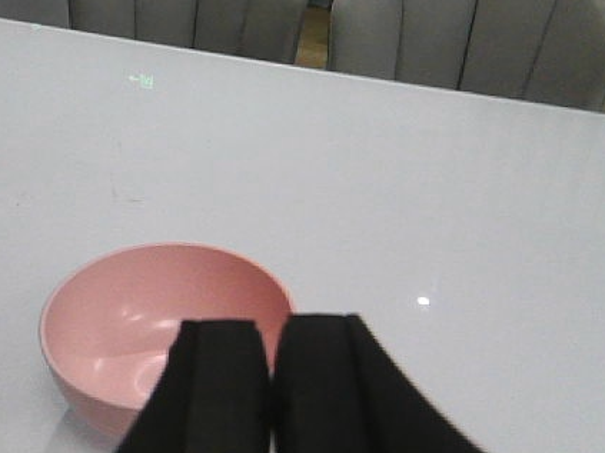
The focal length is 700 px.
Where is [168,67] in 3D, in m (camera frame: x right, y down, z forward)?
(-0.166, -0.196, 0.851)

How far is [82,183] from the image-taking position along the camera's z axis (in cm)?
59.4

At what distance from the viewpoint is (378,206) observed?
611mm

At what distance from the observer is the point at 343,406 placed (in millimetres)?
92

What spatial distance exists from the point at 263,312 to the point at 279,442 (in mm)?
314

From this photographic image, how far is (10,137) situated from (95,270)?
317mm

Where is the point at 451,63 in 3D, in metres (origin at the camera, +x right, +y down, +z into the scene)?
(0.271, -0.298, 1.292)

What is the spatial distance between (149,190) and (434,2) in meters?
0.84

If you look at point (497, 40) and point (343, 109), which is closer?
point (343, 109)

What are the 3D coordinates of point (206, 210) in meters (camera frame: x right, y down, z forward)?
(-0.079, -0.013, 0.576)

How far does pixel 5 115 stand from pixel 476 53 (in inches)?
34.18

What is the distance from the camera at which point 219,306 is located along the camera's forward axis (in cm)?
42.4

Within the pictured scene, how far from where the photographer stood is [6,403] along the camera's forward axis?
1.262ft

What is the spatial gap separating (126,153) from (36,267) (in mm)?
189

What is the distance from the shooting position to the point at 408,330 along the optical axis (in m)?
0.47

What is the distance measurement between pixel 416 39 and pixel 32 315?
0.99 m

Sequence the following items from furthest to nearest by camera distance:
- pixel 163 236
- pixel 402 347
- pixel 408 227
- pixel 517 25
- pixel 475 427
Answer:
pixel 517 25, pixel 408 227, pixel 163 236, pixel 402 347, pixel 475 427

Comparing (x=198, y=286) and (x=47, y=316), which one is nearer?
(x=47, y=316)

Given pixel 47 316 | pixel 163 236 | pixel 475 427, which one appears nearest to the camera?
pixel 47 316

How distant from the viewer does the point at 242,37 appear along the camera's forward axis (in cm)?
135.3

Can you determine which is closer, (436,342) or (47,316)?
(47,316)

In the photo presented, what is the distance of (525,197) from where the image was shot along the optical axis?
0.65m

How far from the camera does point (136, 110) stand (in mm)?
732
